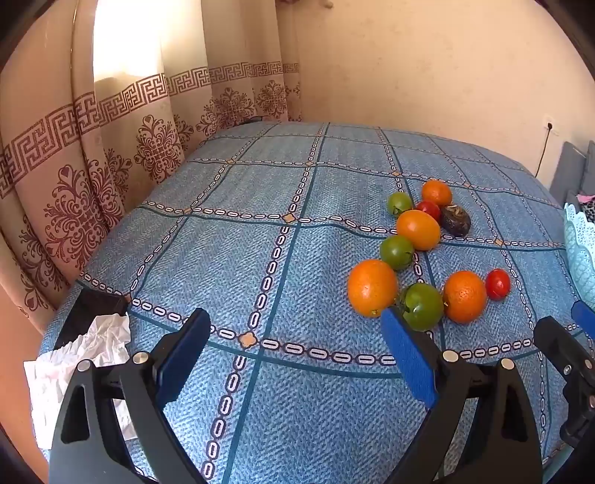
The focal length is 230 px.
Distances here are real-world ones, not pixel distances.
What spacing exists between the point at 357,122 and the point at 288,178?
959 millimetres

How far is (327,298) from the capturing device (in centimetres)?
16.6

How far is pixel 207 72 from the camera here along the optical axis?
385 millimetres

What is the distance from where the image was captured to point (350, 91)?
91.6 centimetres

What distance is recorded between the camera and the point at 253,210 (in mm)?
249

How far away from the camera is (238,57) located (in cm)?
45.8

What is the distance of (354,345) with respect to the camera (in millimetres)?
140

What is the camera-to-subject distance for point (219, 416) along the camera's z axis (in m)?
0.104

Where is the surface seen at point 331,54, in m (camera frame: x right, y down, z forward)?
(0.172, -0.911, 0.802)

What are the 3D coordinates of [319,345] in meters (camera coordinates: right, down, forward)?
(0.016, 0.066, 0.141)

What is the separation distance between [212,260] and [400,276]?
0.541 feet

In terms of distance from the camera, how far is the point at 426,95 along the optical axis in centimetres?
80.2

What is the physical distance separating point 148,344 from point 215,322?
0.059 m

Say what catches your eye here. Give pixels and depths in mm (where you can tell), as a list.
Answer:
- orange (372,287): 142 mm
- crumpled white paper (71,364)

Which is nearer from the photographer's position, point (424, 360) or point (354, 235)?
point (424, 360)

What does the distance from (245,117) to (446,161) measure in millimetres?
546

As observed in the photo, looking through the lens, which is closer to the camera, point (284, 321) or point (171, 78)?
point (284, 321)
